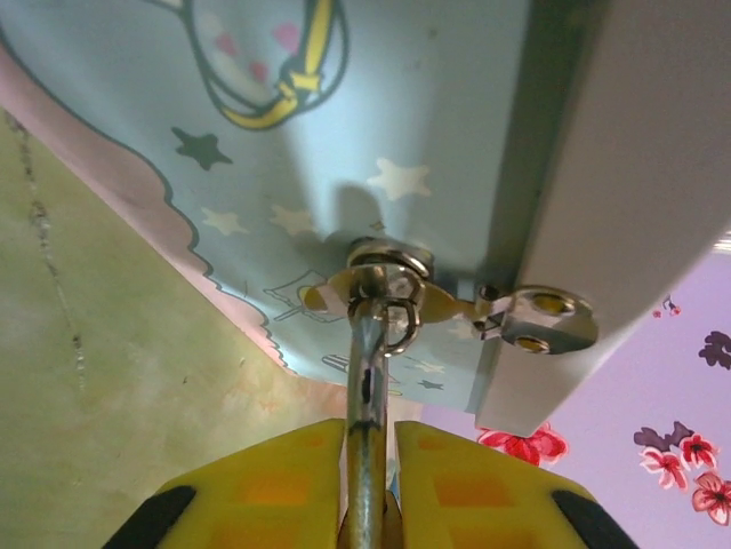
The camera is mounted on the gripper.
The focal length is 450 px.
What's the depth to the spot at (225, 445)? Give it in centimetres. Maybe 11.2 cm.
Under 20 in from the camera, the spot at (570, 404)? Nope.
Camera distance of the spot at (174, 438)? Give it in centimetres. The spot at (174, 438) sits about 9.1 cm away.
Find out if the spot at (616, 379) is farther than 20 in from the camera Yep.
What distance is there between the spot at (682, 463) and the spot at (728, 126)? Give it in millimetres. It's about 703 mm.
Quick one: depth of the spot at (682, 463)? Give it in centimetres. 57.1 cm, roughly.
